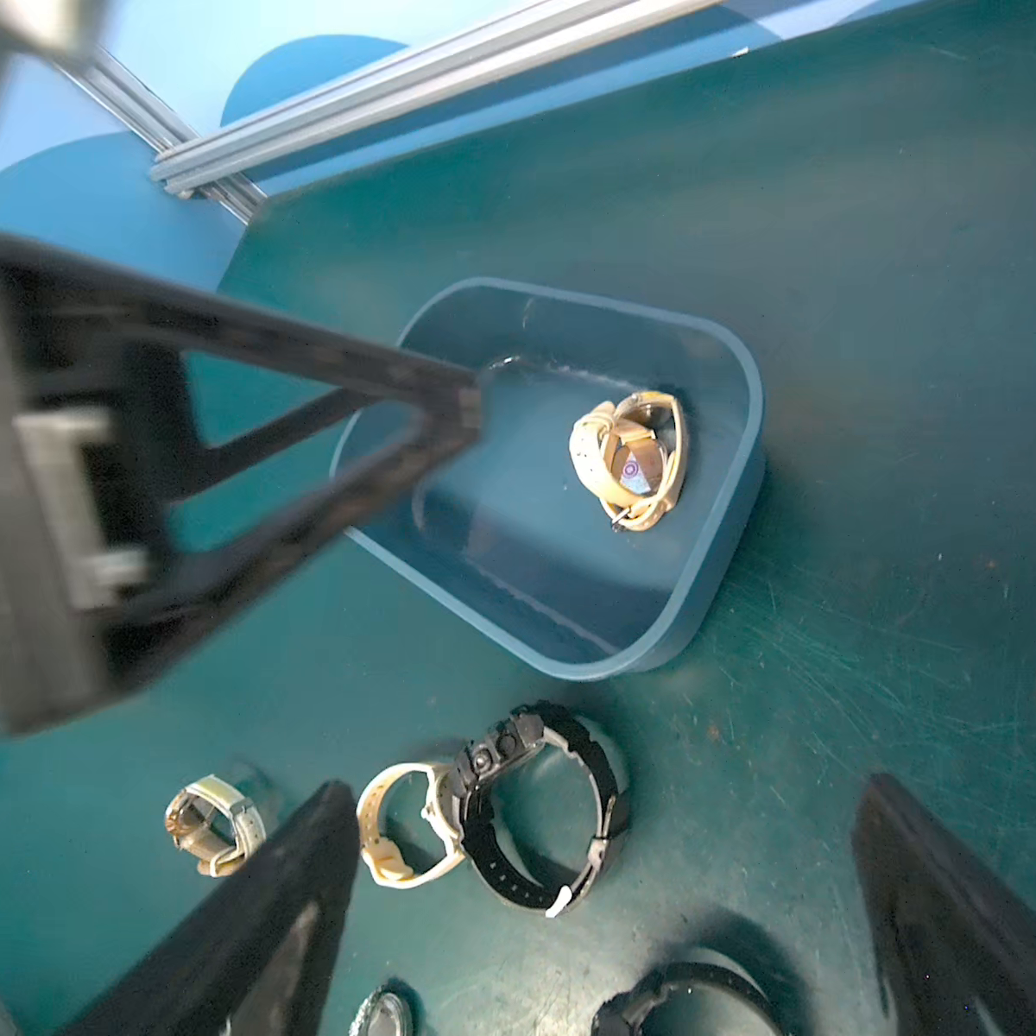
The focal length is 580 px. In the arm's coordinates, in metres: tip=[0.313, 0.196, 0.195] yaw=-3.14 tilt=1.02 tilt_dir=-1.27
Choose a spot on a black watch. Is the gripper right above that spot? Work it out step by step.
Black watch: at (542, 724)
Spot straight below the gripper: (792, 834)
Offset right in the picture ≈ -0.098 m
Offset up in the picture ≈ 0.040 m
Picture right, in the arm's axes = (cos(yaw), sin(yaw)) = (cos(-3.14), sin(-3.14)) = (-1.000, -0.002)
Picture up, in the arm's axes = (-sin(yaw), cos(yaw)) = (0.002, -1.000)
Move = offset right · picture right + offset up · picture up = -0.098 · (-1.000, -0.002) + 0.040 · (0.002, -1.000) = (0.098, -0.040) m
Target = tip + move = (0.313, 0.196) + (0.098, -0.040) = (0.411, 0.156) m
Length of the move = √(0.098² + (-0.040)²) = 0.106 m
Lined up (within 0.02 m)? 0.106 ≥ 0.02, so no
